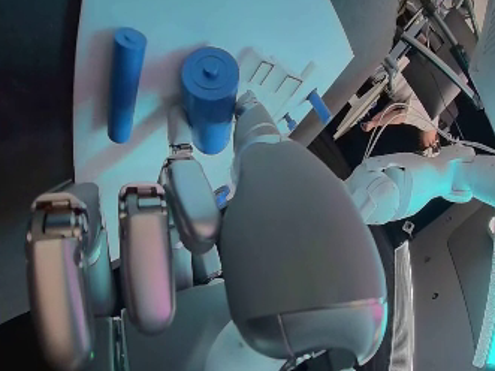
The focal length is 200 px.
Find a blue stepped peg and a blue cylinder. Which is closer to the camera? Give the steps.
Blue stepped peg: pixel (210, 93), depth ~ 10.5 cm
Blue cylinder: pixel (126, 83), depth ~ 8.4 cm
Compare the depths: 8.4 < 10.5
Closer: blue cylinder
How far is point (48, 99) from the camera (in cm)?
7.5
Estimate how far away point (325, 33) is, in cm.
18.6
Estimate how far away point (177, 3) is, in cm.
8.4
